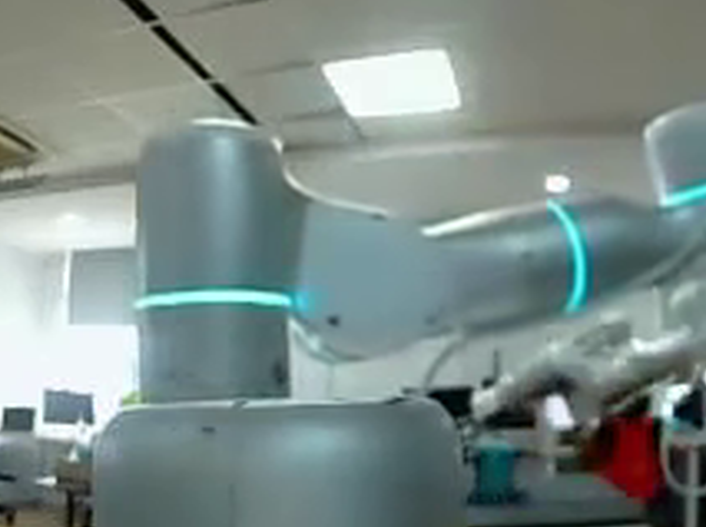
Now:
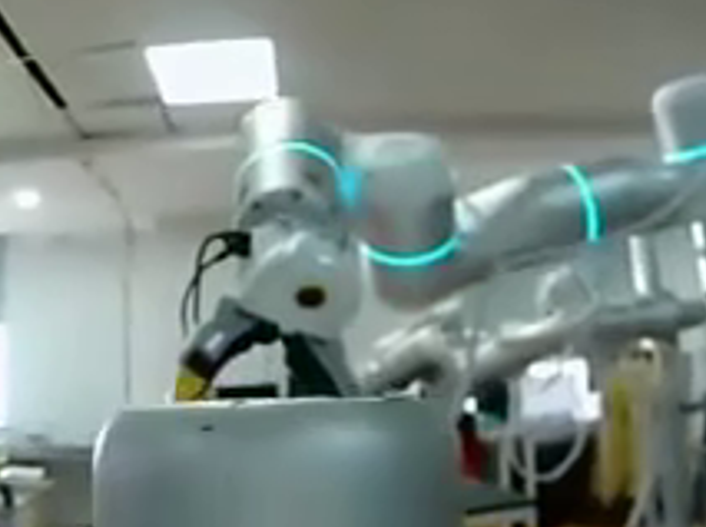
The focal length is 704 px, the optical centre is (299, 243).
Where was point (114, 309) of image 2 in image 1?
hidden
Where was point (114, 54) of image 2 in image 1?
[293, 73]
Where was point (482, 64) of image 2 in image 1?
[656, 63]
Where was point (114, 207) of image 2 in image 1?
hidden
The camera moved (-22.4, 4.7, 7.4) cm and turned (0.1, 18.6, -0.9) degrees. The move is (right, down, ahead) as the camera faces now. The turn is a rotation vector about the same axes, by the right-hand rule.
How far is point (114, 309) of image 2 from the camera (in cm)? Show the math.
Match in image 1: hidden, so can't triangulate
Estimated depth ~ 477.0 cm
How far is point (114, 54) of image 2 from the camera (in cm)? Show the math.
Match in image 1: (293, 73)
Lens distortion: too large to triangulate
Estimated depth ~ 317.4 cm
